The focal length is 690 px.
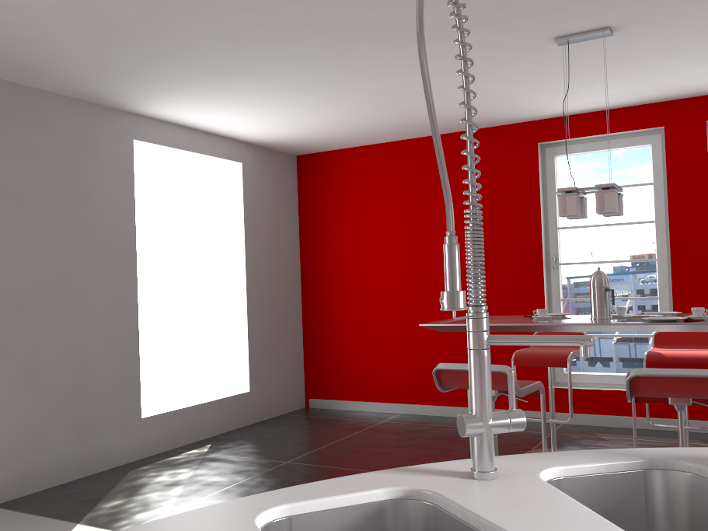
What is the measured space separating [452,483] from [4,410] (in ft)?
12.6

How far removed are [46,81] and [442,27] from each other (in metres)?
2.52

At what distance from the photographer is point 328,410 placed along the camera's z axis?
22.4 ft

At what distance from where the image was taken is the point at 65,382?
4.62 meters

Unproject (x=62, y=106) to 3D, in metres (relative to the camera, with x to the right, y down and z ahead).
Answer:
(-1.98, -1.08, 4.70)

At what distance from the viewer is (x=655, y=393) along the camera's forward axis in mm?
2812

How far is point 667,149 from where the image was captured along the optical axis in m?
5.43

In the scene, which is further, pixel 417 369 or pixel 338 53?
pixel 417 369

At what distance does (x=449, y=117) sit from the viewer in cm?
574

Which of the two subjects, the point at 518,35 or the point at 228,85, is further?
the point at 228,85

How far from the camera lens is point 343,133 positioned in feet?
20.3

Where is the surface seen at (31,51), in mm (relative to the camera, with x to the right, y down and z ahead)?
(-1792, -1188, 3855)

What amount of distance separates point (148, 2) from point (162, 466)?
3.15 meters

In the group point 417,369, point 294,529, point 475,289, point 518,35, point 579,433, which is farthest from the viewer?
point 417,369

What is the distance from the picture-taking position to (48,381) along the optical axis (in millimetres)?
4504

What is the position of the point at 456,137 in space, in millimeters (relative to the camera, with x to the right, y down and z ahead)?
(939, -1172, 6296)

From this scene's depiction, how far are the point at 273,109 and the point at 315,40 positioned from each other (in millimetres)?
1502

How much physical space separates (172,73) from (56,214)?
1248 mm

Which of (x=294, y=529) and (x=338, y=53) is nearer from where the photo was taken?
(x=294, y=529)

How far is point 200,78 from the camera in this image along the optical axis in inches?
175

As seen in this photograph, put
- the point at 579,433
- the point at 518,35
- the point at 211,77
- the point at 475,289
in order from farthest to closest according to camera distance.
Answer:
the point at 579,433
the point at 211,77
the point at 518,35
the point at 475,289

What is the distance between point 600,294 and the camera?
377cm

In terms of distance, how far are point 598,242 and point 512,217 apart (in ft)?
2.44
